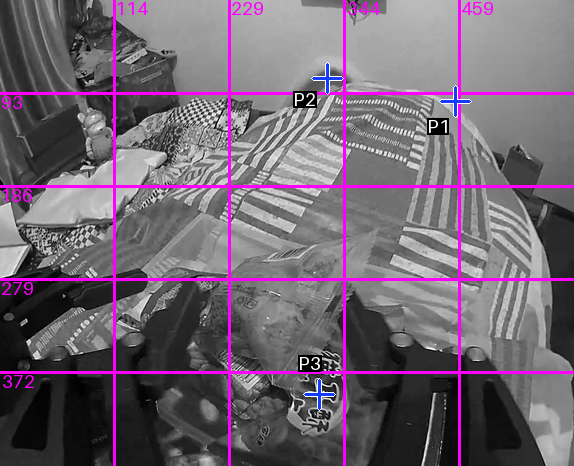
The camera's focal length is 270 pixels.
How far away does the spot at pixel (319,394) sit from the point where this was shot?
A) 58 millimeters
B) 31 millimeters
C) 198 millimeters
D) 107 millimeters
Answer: D
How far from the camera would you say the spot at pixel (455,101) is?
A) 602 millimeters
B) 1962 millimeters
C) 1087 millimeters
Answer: C
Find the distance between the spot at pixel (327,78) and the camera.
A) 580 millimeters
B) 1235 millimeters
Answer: B
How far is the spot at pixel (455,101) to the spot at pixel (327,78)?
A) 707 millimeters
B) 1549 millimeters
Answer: A
